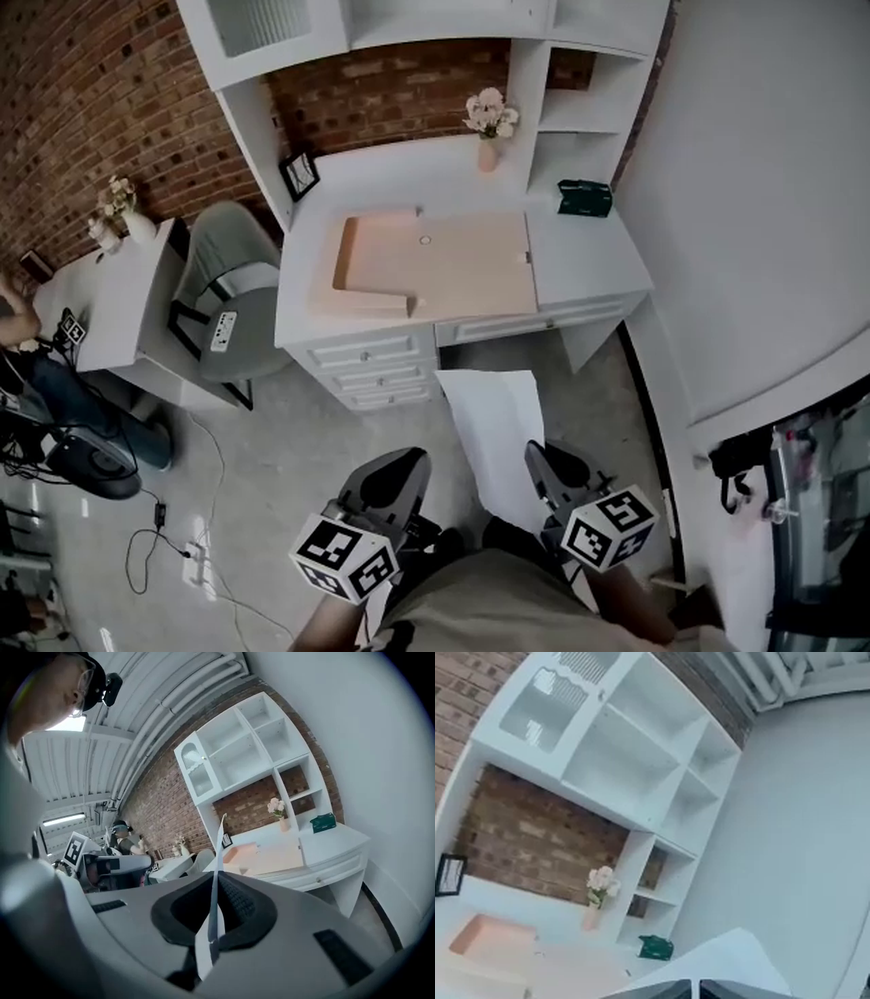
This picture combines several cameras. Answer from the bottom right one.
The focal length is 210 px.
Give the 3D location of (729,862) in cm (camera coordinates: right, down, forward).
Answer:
(46.8, 21.8, 124.8)

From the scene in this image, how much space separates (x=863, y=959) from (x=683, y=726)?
138.8 cm

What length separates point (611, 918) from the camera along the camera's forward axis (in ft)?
2.906

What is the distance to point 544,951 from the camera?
1.897ft

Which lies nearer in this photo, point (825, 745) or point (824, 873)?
point (824, 873)

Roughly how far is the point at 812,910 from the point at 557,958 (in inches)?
41.55

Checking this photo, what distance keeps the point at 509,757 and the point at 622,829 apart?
0.650 m

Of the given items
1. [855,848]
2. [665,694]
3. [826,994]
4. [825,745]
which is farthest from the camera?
[825,745]

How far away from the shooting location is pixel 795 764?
1.204m

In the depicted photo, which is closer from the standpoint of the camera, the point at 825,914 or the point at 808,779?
the point at 825,914

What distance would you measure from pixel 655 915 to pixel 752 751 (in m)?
1.394

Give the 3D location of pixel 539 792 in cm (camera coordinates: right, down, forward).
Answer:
(-49.9, -15.6, 94.4)

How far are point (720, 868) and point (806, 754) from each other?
3.085 feet

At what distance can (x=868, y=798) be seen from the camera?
77.0cm

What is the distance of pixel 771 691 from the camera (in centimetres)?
132.1

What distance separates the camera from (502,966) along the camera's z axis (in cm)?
42.2

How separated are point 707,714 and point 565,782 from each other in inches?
29.25

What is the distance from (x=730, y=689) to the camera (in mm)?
1558

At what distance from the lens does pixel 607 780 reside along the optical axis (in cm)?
102.8

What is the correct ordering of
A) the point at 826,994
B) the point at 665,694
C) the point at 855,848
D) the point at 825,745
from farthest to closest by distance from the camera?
the point at 825,745, the point at 665,694, the point at 855,848, the point at 826,994

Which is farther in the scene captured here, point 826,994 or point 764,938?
point 764,938

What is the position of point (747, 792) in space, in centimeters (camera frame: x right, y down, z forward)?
(63.7, -24.5, 139.7)

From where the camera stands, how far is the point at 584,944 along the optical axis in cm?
74.1
